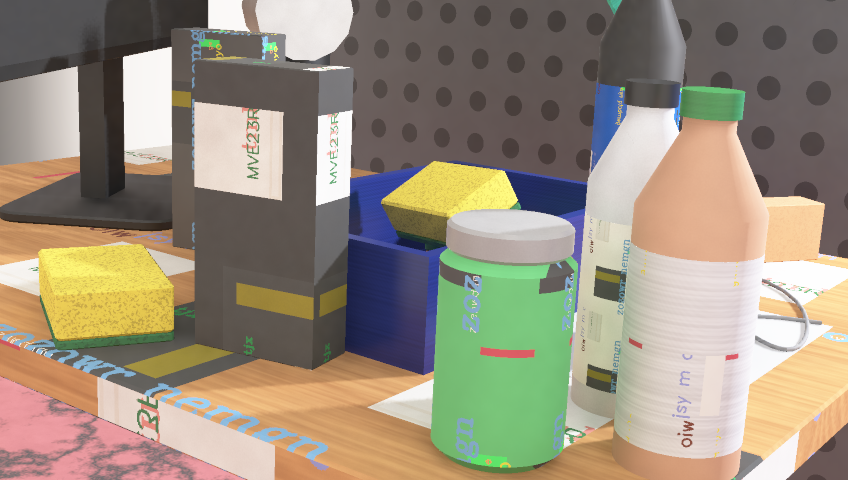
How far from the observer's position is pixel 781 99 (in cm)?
123.5

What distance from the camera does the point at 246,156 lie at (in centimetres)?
68.8

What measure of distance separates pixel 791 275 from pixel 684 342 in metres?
0.475

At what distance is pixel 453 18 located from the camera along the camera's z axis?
1477 mm

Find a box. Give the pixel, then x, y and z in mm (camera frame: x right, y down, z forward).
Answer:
(272, 208), at (-92, -19, 686)

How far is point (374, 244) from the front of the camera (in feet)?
2.313

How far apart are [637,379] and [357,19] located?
3.592ft

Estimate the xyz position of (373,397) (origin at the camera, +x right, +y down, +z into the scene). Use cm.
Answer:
(-2.9, 9.1, 65.8)

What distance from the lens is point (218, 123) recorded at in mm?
693

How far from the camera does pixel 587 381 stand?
0.648 metres

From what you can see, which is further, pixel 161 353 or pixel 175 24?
pixel 175 24

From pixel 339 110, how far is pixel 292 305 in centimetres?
12.2

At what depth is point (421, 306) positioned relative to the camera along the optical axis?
2.263ft

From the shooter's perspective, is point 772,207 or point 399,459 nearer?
point 399,459

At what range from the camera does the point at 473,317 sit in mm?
546

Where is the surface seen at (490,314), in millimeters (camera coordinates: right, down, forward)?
(32, 36, 542)

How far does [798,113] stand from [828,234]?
0.135 metres

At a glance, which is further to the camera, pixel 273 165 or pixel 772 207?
pixel 772 207
